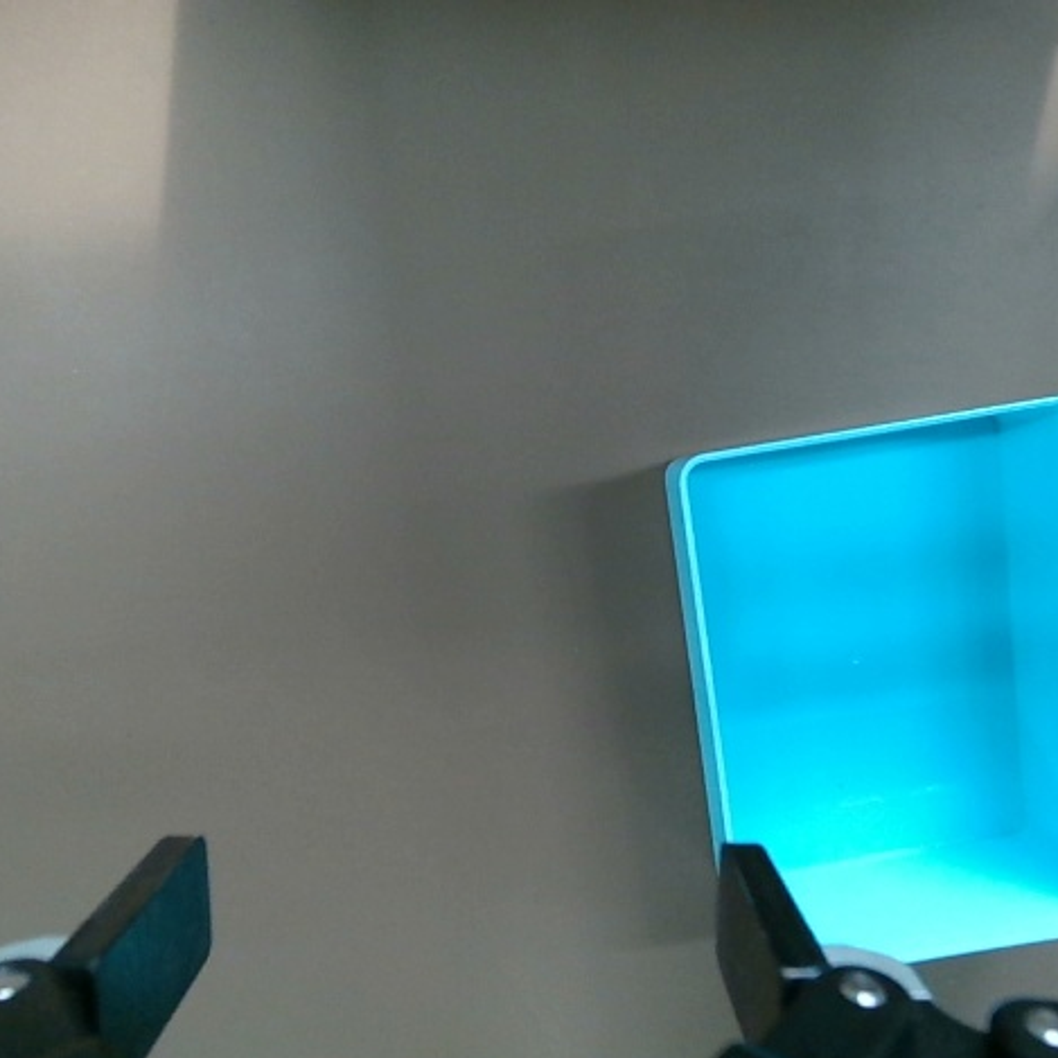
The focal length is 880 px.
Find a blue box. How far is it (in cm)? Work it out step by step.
Position in the image: (907, 677)
Opposite edges: (889, 425), (958, 955)
Apparent span = √((958 - 889)² + (955 - 425)²) = 534 px
Physical span ≈ 31.5 cm
Depth = focal length × physical span / apparent span = 880 × 31.5 / 534 = 51.9 cm
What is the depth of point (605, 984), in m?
0.583
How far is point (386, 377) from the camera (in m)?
0.531
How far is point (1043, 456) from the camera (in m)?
0.519
